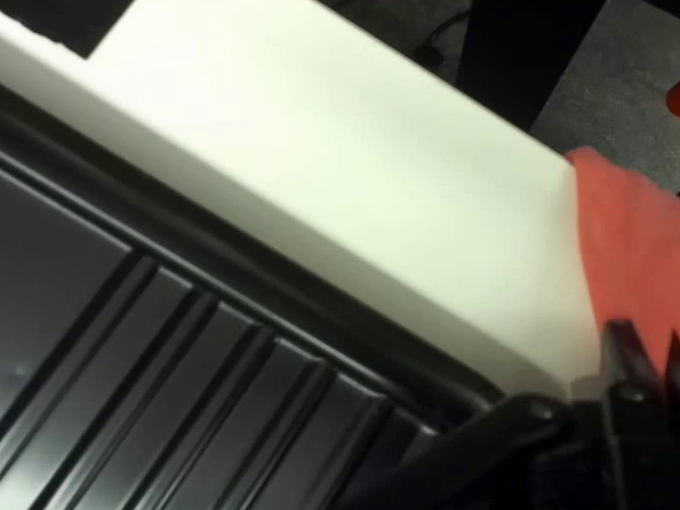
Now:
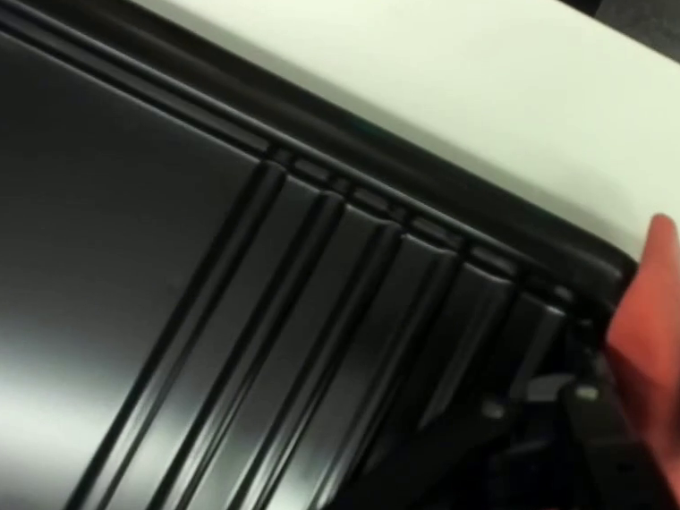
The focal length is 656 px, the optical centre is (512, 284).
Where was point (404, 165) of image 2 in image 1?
[272, 275]
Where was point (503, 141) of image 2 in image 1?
[399, 244]
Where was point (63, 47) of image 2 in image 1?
out of view
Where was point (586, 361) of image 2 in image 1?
on the gripper
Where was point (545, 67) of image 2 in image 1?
[452, 170]
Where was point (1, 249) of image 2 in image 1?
out of view
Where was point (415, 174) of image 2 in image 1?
[282, 286]
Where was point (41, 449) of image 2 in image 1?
out of view
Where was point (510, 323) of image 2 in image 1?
[384, 438]
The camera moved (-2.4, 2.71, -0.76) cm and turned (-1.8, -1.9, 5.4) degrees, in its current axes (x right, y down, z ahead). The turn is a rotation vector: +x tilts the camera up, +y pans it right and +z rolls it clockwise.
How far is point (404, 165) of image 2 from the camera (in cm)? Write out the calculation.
In image 1: (272, 275)
Lens distortion: small
Corrected for the turn = (272, 275) rotated by (1.8, 1.9, -5.4) degrees = (296, 276)
Parallax in y = 276 - 165 = 111 px
Pixels from centre = 276 - 284 = -8 px
Depth = (focal length · move down - pixels from centre · move ahead) / parallax = (656 · 2.71 - (-8) · (-0.76)) / 111 = (1777.76 - 6.08) / 111 = 1771.68 / 111 = 16.0 cm
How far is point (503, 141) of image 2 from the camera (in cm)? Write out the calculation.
In image 1: (399, 244)
Lens distortion: small
Corrected for the turn = (399, 244) rotated by (1.8, 1.9, -5.4) degrees = (417, 233)
Parallax in y = 233 - 141 = 92 px
Pixels from centre = 233 - 284 = -51 px
Depth = (focal length · move down - pixels from centre · move ahead) / parallax = (656 · 2.71 - (-51) · (-0.76)) / 92 = (1777.76 - 38.76) / 92 = 1739 / 92 = 18.9 cm
